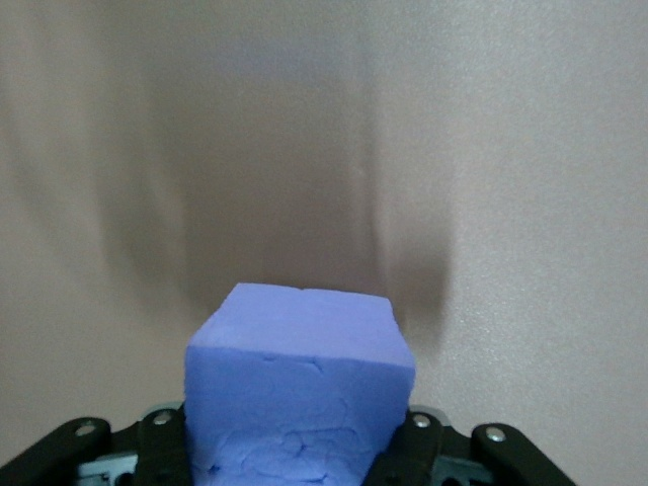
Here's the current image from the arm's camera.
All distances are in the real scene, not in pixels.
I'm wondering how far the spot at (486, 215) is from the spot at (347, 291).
Around 6.1 centimeters
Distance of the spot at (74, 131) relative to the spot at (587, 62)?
Around 19.9 centimeters
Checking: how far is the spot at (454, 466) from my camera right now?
Around 10.3 centimeters
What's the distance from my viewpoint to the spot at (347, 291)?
Around 16.0 centimeters
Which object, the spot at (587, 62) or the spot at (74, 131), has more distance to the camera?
The spot at (74, 131)
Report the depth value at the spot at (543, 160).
Around 14.0 centimeters
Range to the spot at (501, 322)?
Around 15.3 centimeters
